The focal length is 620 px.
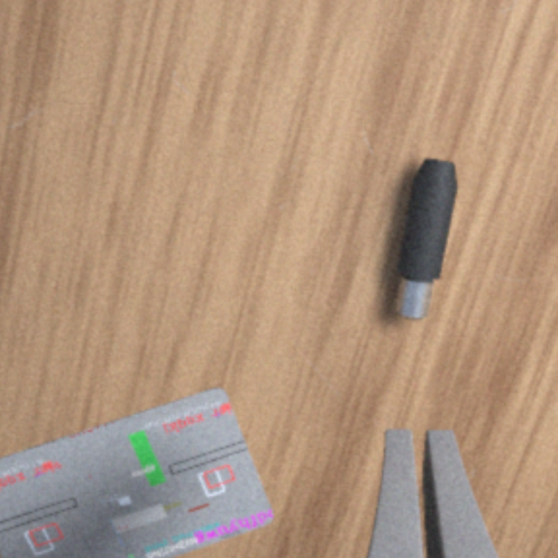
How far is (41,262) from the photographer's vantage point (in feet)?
0.627

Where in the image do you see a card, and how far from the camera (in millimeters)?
[119, 495], 210 millimeters

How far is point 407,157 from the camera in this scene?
18.5 cm

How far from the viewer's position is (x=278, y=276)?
19.3 centimetres

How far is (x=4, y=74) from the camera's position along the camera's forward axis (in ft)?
0.584

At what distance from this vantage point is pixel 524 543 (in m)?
0.221

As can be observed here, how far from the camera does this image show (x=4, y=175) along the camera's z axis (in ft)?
0.606

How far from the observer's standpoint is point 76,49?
0.579 ft

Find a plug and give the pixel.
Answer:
[425, 237]
